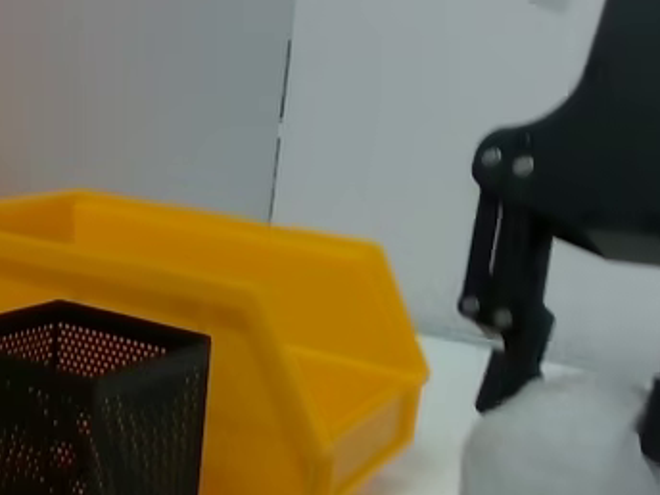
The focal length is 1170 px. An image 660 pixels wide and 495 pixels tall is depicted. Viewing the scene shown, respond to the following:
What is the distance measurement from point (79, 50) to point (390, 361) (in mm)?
264

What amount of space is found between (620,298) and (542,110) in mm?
153

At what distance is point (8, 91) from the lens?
2.060ft

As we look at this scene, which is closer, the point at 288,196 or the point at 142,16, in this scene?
the point at 142,16

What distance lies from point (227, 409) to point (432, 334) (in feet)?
1.571

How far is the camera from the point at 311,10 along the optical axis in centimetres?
93.0

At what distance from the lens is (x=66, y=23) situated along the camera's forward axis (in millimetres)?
665

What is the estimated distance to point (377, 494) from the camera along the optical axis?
22.83 inches

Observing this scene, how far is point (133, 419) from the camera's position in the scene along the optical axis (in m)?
0.381

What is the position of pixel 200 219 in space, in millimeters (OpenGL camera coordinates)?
(-68, 15, -613)

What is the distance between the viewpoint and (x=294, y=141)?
0.950 meters

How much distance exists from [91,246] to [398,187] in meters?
0.348

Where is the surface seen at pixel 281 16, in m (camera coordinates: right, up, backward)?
(-0.038, 0.178, -0.914)

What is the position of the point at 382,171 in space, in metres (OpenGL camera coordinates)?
(0.042, 0.060, -0.931)

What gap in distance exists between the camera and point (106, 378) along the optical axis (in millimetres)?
362

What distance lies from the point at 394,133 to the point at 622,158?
609mm

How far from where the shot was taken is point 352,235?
0.946 metres

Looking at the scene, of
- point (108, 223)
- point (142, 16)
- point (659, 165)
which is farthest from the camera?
point (142, 16)

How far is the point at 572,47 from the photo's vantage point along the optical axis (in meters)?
0.872

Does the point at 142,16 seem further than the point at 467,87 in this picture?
No

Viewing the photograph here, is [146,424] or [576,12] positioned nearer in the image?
[146,424]

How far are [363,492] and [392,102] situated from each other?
41.5 cm

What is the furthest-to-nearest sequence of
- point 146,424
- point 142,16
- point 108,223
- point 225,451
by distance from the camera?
point 142,16 > point 108,223 > point 225,451 > point 146,424
